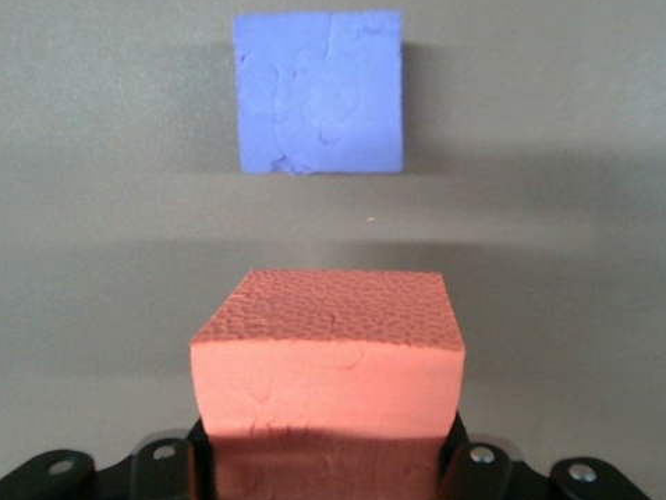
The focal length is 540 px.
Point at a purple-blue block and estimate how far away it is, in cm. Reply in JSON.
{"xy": [318, 73], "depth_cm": 19.7}
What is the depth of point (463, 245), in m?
0.27
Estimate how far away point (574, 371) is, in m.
0.28
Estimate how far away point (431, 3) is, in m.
0.25
